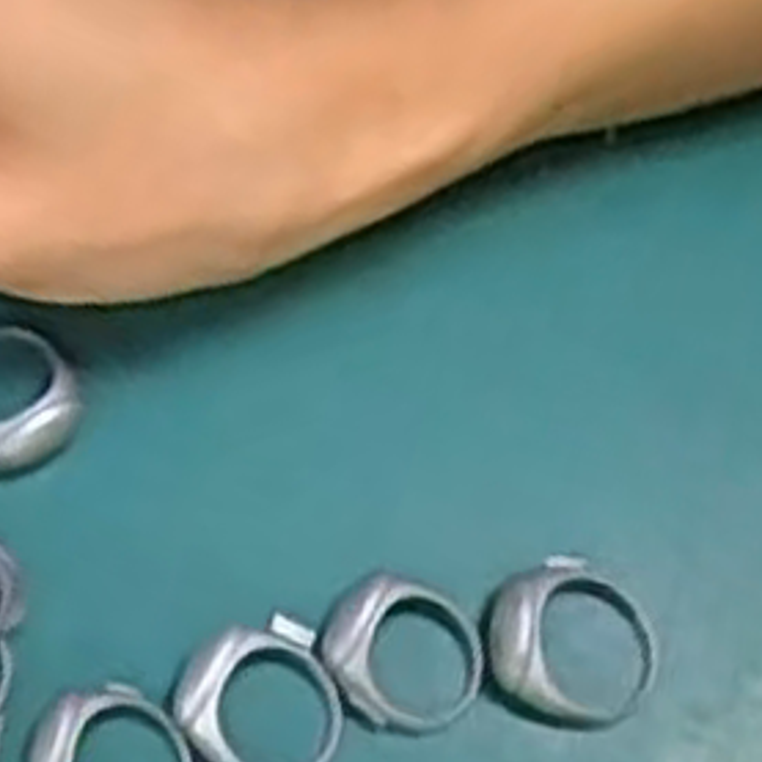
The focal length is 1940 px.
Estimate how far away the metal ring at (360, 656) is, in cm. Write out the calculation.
Edges: (316, 648), (481, 648)
True size ≈ 2.4 cm
Size in pixels = 481 - 316 = 165 px
Distance from the camera = focal length × true size / size in pixels = 1940 × 2.4 / 165 = 28.2 cm
